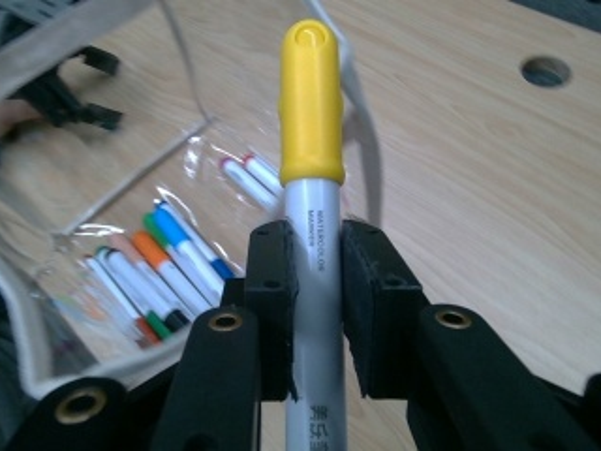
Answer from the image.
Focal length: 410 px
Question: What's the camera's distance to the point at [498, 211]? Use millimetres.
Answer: 374 mm.

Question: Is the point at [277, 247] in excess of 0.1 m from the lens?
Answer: No.

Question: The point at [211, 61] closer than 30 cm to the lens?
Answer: No.

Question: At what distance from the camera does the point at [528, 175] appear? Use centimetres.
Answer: 38.9 cm.

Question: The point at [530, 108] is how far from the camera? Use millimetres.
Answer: 428 mm.

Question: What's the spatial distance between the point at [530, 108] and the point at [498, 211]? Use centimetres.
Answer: 13.4 cm.

